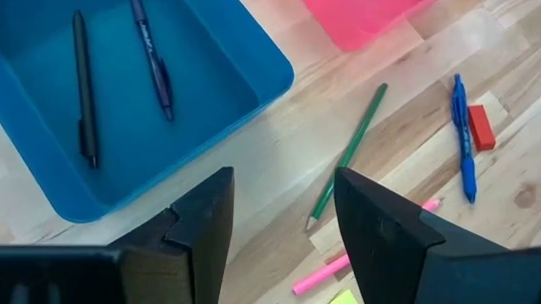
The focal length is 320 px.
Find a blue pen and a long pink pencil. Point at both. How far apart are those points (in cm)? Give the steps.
Blue pen: pixel (458, 104), depth ≈ 35.2 cm
Long pink pencil: pixel (339, 264), depth ≈ 27.8 cm
Difference across the image ≈ 20.8 cm
Depth difference = 35.2 - 27.8 = 7.4 cm
Total distance = √(difference across the image² + depth difference²) = √(20.8² + 7.4²) = 22.1 cm
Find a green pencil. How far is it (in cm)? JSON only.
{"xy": [323, 199], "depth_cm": 29.1}
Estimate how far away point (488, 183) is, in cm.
33.5
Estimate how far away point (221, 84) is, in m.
0.31
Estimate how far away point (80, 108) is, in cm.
27.2
